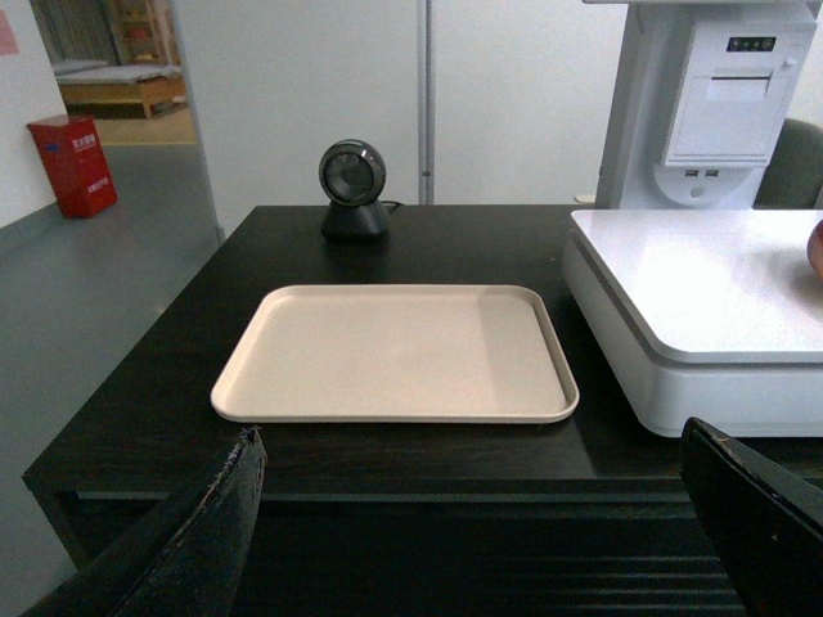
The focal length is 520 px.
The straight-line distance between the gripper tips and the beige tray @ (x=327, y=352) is 409 millimeters.
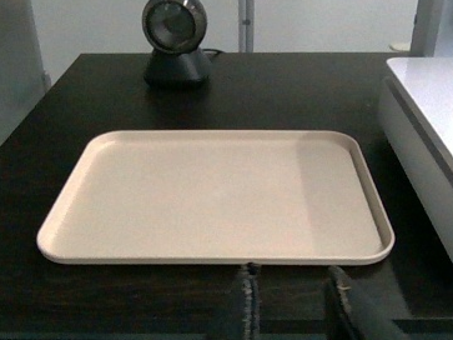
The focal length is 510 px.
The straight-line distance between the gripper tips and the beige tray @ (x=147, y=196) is 411 millimeters.
